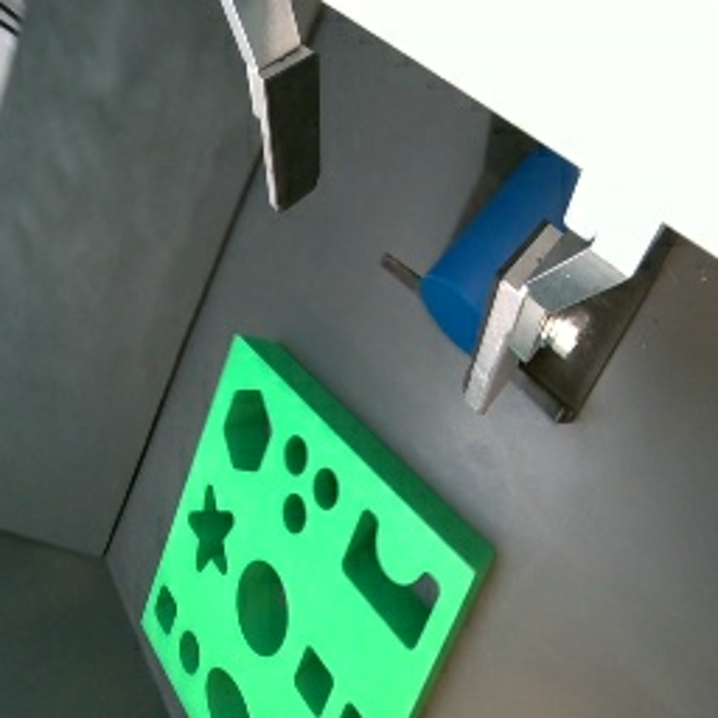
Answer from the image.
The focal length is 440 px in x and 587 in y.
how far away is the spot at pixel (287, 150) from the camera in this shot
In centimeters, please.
About 14.6 cm
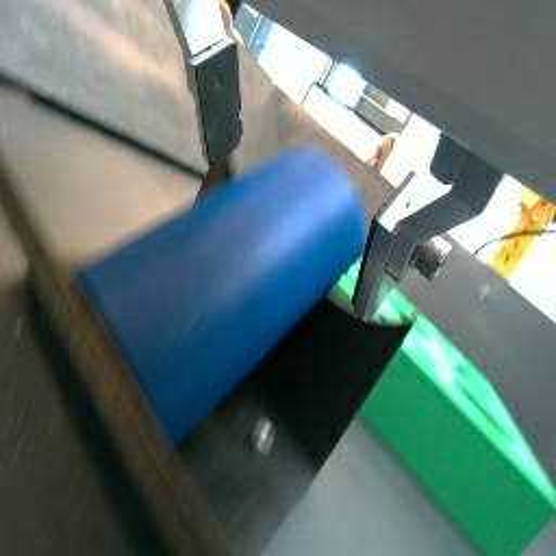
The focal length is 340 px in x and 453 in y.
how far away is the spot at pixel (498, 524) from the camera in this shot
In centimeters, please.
About 20.8 cm
